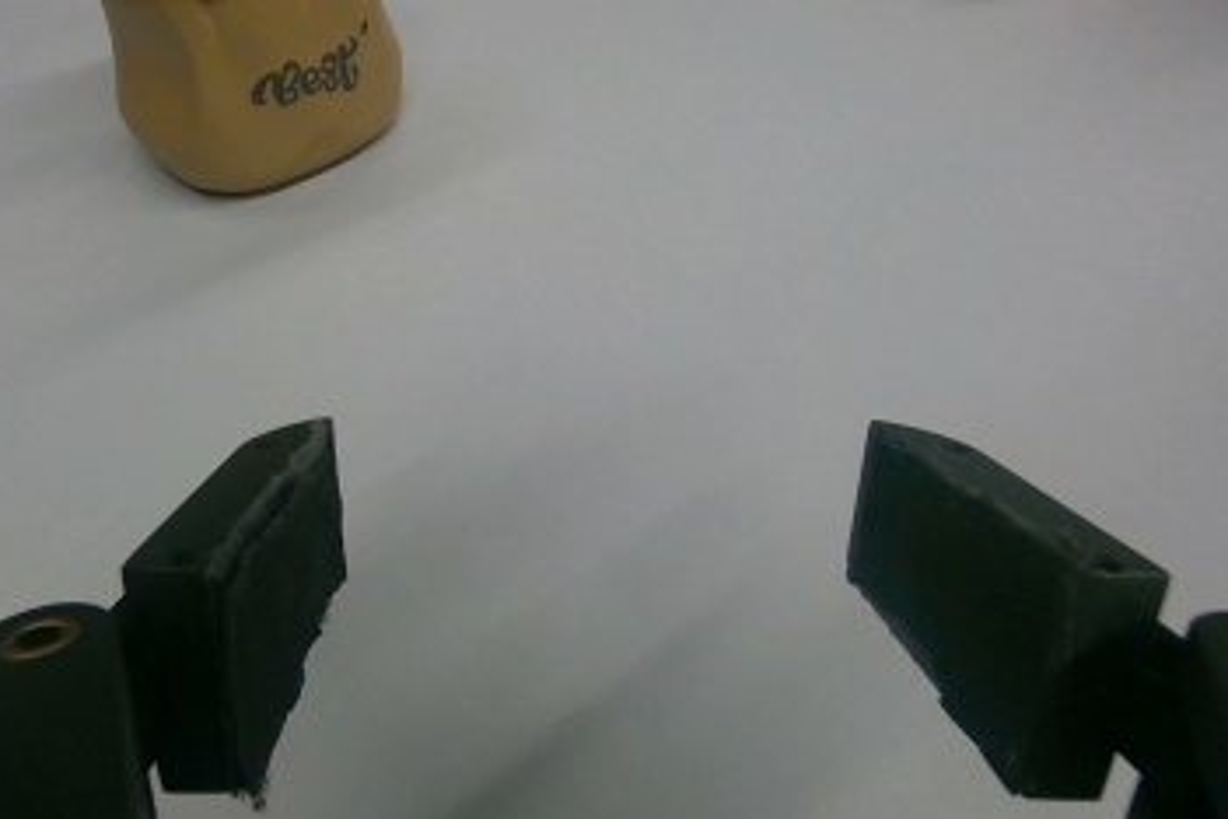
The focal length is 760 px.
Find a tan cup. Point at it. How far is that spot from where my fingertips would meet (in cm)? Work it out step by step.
Where the fingertips would meet: at (596, 470), depth ≈ 11.4 cm
Tan cup: at (257, 78), depth ≈ 20.3 cm
Ahead = object depth − fingertip depth = 20.3 − 11.4 = 8.9 cm
Right of the fingertips ≈ -8.3 cm
Down from the fingertips ≈ -9.9 cm
Distance = √(ahead² + right² + down²) = √(8.9² + (-8.3)² + (-9.9)²) = 15.7 cm
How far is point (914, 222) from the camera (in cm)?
23.8
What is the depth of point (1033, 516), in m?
0.07
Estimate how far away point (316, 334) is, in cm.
20.3
